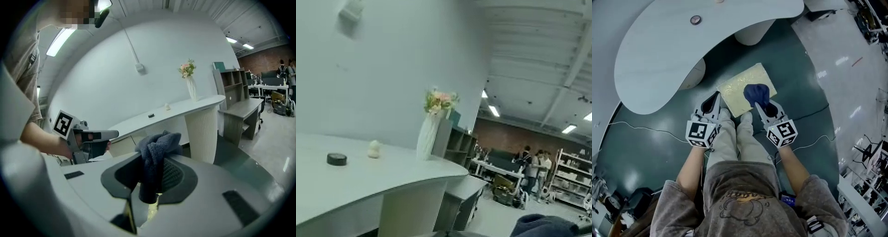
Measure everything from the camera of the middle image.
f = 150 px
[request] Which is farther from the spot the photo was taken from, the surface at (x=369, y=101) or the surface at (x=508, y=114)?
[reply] the surface at (x=508, y=114)
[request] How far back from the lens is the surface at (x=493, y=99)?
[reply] 17.3 feet
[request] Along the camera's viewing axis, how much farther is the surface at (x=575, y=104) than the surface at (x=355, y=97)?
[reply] 8.4 feet
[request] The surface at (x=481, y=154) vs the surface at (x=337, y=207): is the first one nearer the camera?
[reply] no
